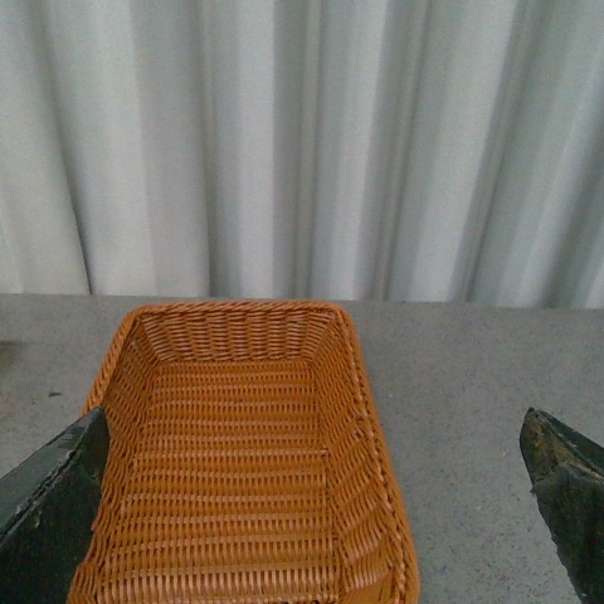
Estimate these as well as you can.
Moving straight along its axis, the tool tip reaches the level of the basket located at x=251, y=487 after 21 centimeters.
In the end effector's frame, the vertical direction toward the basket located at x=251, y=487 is down.
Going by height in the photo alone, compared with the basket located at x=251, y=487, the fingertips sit higher.
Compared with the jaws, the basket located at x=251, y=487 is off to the left.
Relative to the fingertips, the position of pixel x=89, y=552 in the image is lower.
